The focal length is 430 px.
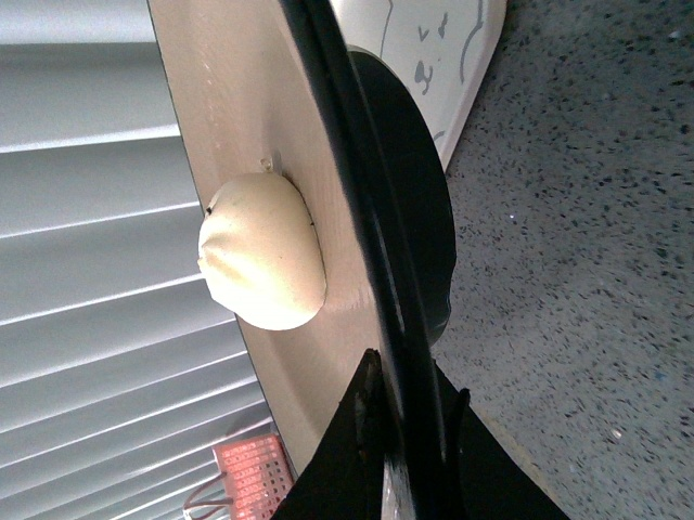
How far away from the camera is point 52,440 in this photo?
87.2 centimetres

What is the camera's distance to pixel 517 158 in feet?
0.593

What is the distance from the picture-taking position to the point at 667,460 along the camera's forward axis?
0.147 m

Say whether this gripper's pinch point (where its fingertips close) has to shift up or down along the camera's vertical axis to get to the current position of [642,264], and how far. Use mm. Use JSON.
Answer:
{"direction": "up", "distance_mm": 23}

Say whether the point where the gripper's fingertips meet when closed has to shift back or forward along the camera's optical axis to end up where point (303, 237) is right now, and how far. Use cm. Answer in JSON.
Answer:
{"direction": "forward", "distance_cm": 5.1}

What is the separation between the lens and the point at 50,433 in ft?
2.805

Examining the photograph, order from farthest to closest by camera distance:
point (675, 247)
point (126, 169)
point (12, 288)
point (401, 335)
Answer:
point (12, 288), point (126, 169), point (675, 247), point (401, 335)

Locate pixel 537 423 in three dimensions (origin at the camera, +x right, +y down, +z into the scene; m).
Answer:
(0.091, 0.075, 0.205)

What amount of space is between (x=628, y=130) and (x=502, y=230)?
71 millimetres

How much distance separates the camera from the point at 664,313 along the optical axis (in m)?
0.136

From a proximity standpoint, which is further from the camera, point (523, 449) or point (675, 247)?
point (523, 449)

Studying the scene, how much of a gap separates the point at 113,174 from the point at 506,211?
19.98 inches

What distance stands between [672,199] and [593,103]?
0.041 meters

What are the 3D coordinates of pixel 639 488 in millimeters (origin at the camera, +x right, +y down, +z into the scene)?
(109, 83, 159)

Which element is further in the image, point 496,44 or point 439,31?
point 439,31

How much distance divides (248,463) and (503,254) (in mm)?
1109

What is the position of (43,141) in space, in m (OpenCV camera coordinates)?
(-0.314, -0.129, 0.442)

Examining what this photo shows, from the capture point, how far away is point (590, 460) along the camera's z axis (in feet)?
0.585

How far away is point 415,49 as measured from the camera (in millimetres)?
226

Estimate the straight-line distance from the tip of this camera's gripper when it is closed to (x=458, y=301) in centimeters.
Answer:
15.5

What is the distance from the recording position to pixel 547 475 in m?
0.206

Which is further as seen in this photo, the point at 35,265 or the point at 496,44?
the point at 35,265

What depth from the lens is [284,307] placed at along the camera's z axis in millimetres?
153

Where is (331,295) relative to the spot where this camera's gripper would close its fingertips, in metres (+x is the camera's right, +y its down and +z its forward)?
(-0.014, -0.012, 0.057)

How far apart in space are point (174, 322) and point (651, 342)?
0.753 metres

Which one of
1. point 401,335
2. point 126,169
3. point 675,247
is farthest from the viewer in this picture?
point 126,169

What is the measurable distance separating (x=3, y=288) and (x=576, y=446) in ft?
2.302
